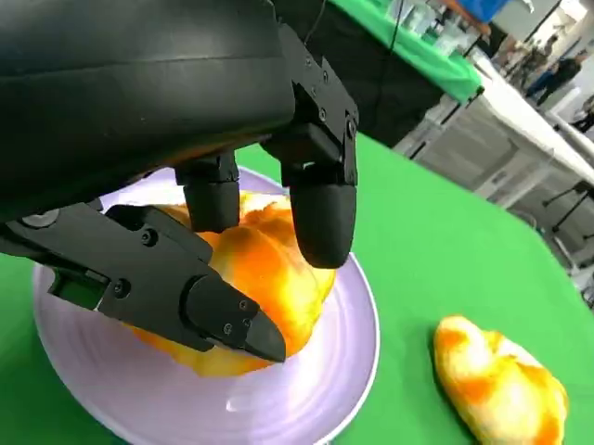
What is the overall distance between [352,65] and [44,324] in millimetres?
857

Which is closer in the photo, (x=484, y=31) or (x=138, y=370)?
(x=138, y=370)

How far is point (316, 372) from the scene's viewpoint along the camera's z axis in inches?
8.54

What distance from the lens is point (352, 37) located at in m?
0.815

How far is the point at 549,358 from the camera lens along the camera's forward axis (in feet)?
1.191

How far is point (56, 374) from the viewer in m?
0.156

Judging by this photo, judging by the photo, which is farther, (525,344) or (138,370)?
(525,344)

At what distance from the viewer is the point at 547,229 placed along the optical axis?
10.458ft

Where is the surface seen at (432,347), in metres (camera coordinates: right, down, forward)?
(0.102, 0.097, 0.286)

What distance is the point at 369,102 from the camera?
925 millimetres

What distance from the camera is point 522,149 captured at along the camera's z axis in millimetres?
1107

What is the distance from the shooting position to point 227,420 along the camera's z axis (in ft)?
0.570

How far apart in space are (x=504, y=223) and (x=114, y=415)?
22.62 inches

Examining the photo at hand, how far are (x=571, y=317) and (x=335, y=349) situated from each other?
38.8cm

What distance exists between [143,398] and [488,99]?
112.0 centimetres

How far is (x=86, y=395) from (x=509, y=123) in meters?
1.164

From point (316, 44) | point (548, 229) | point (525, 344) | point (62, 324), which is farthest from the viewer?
point (548, 229)

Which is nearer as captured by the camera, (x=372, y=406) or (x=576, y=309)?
(x=372, y=406)

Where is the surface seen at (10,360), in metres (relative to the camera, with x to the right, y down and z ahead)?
(-0.122, 0.058, 0.152)

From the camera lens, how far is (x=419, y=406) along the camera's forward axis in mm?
241

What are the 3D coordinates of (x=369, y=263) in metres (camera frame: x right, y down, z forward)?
(0.059, 0.035, 0.321)

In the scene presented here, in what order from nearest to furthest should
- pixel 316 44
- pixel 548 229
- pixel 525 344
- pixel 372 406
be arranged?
pixel 372 406, pixel 525 344, pixel 316 44, pixel 548 229

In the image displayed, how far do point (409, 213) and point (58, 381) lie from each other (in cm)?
36.0
